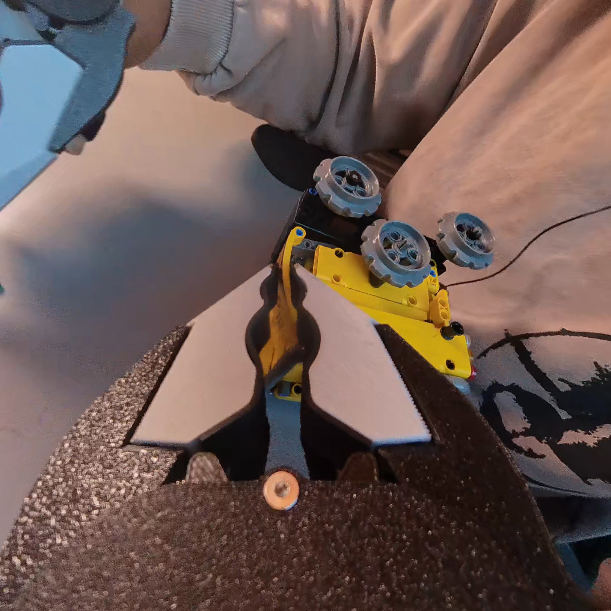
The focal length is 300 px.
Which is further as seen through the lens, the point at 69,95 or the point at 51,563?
the point at 69,95

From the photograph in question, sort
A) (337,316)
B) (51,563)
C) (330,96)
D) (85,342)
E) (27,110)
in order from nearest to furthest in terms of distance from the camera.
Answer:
(51,563) < (337,316) < (27,110) < (85,342) < (330,96)

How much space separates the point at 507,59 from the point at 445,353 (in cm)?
27.8

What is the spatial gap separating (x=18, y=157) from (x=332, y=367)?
0.167 meters

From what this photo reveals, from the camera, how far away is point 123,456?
6.0cm

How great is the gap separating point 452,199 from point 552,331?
0.141 metres

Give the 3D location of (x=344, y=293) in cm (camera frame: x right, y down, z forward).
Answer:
(2.0, -0.7, 16.1)

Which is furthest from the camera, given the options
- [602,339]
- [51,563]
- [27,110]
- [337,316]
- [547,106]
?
[547,106]

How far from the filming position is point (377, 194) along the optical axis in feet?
0.548

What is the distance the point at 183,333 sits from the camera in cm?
9.1

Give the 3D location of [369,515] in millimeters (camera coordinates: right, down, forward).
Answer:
(10, 34, 51)

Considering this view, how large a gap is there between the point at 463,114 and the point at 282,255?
26.2 cm

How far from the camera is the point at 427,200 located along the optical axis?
12.32 inches

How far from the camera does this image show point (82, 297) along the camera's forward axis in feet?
0.584

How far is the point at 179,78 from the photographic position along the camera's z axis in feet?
1.310

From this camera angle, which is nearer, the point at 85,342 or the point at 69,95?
the point at 69,95

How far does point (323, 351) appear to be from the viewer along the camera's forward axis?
3.46 inches

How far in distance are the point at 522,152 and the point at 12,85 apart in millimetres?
327

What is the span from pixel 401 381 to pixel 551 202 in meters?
0.240

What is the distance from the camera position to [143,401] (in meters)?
0.070

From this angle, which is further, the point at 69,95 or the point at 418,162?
the point at 418,162

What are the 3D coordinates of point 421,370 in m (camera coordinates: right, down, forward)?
(0.031, 0.017, 0.083)

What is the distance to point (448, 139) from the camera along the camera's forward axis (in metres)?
0.303
